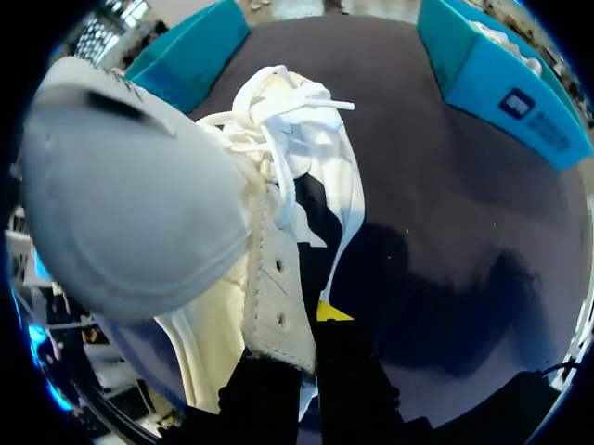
The range from the camera to pixel 423,80 is 20 centimetres.
In camera coordinates, pixel 448,93 has a depth of 17 centimetres.
From where the picture was taken, pixel 378,331 is about 18 centimetres away.
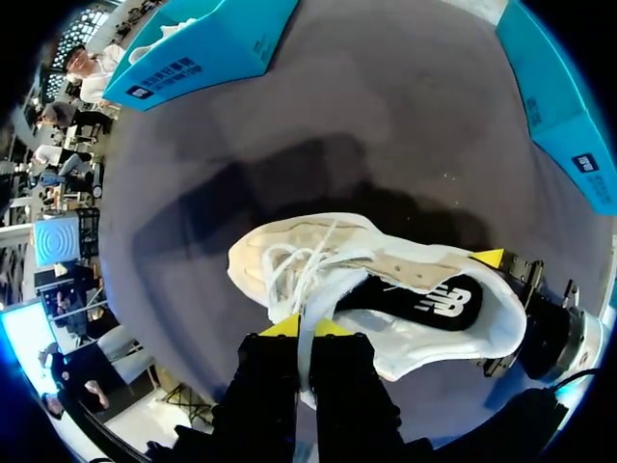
The range from the camera to the pale shoe @ 259,266 is 17 centimetres.
In camera coordinates, the dark worktop @ 386,97 has a depth of 19 centimetres.
From where the picture was taken, pixel 199,333 is about 29 centimetres away.
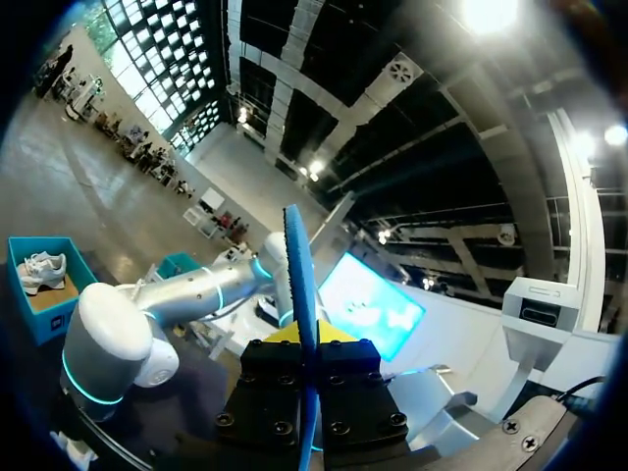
The range from the camera to pixel 261,173 is 839 centimetres.
In camera coordinates, pixel 434,208 has a depth of 531 centimetres.
From where the picture was taken, pixel 361,272 is about 188 centimetres away.
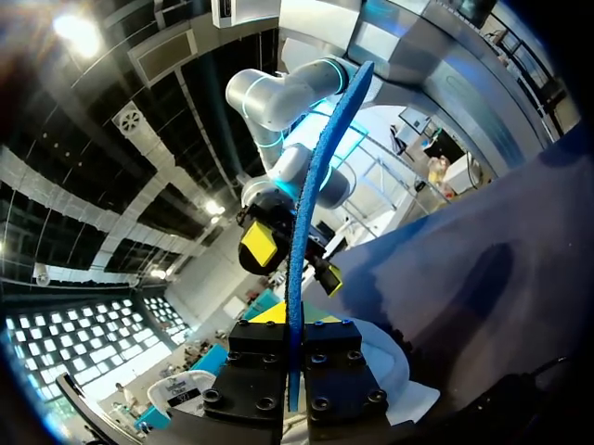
The range from the camera to pixel 208,238 is 718 centimetres.
In camera coordinates, the insole @ 303,233 has a depth of 8 centimetres.
From where the picture was taken, pixel 169,156 is about 418 centimetres away.
